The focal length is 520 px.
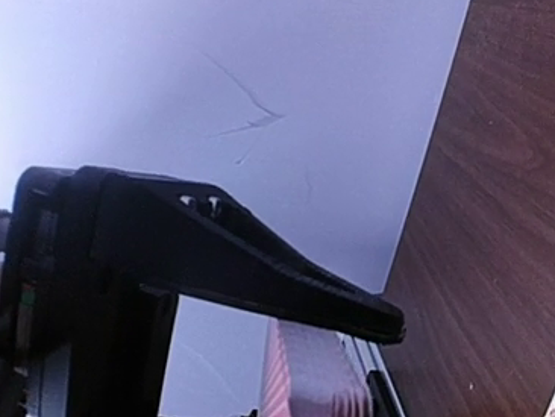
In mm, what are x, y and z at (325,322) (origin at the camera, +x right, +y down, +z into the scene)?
(11, 27, 120)

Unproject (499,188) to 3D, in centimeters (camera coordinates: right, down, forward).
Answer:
(15.8, -1.6, 34.5)

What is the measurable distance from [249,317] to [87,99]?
1.029 ft

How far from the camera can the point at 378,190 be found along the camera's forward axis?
54.9 cm

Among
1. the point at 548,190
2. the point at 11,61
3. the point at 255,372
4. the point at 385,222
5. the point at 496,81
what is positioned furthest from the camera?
the point at 255,372

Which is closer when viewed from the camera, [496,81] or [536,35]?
[536,35]

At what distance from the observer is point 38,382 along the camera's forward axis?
0.117 m

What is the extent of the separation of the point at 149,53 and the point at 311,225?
0.254 metres

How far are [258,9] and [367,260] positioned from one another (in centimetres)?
30.5

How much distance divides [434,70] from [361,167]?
0.127m

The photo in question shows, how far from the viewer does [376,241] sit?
578 mm

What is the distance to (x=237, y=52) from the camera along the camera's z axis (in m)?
0.486

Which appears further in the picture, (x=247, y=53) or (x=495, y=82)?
(x=247, y=53)

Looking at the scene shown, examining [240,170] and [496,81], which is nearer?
[496,81]

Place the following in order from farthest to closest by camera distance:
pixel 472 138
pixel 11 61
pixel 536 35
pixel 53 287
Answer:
pixel 11 61 → pixel 472 138 → pixel 536 35 → pixel 53 287

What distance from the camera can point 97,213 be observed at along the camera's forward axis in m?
0.114

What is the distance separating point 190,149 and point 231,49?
0.368ft

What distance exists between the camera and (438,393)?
390mm

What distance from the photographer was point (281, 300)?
0.118 m

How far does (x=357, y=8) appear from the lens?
46.3cm

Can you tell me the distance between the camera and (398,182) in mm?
543

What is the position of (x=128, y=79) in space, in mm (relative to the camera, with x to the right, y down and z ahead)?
(-152, -130, 496)

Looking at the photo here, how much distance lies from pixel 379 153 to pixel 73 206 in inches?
17.51
